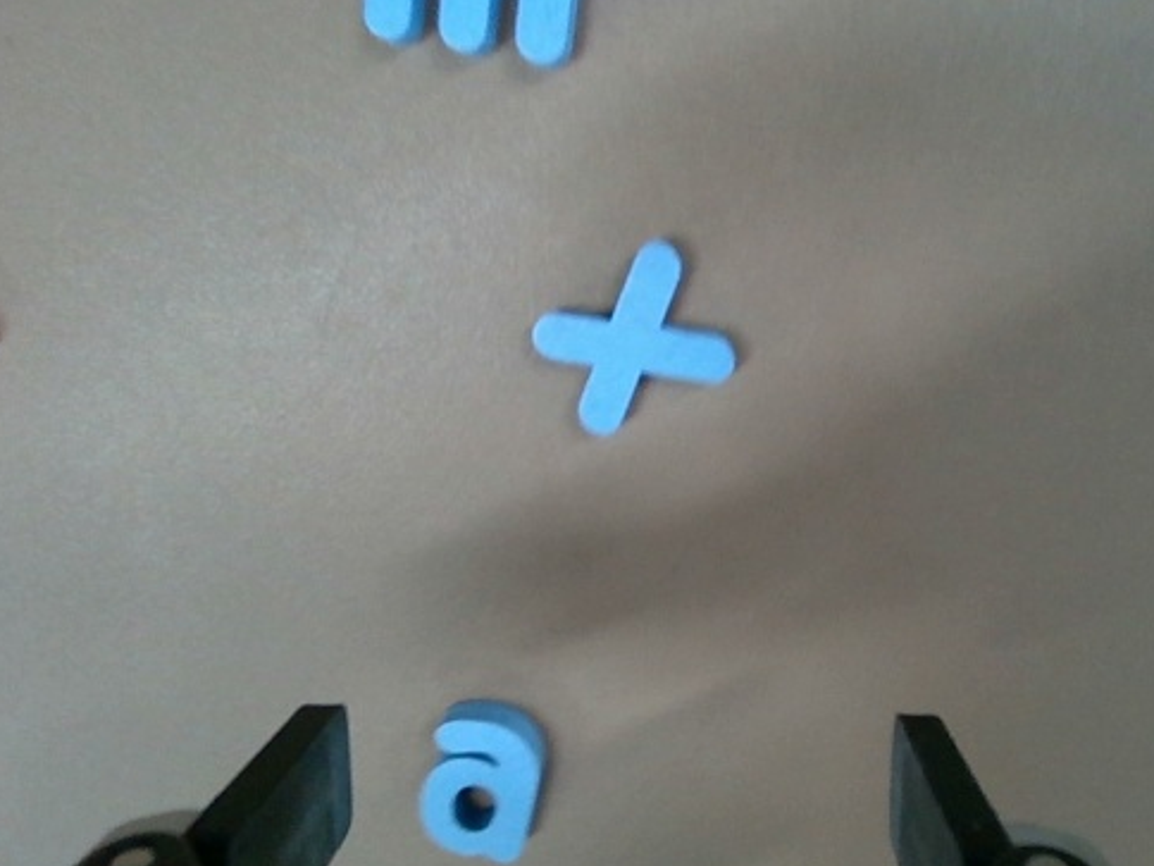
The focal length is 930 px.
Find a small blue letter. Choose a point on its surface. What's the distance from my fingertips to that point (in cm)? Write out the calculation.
Where the fingertips would meet: at (621, 758), depth ≈ 16.4 cm
Small blue letter: at (478, 798), depth ≈ 20.5 cm
Ahead = object depth - fingertip depth = 20.5 - 16.4 = 4.1 cm
Right of the fingertips ≈ -3.5 cm
Down from the fingertips ≈ 2.4 cm
Straight-line distance = √(ahead² + right² + down²) = √(4.1² + (-3.5)² + 2.4²) = 5.9 cm
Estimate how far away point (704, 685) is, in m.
0.197
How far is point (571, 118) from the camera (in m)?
0.173
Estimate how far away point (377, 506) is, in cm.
19.1
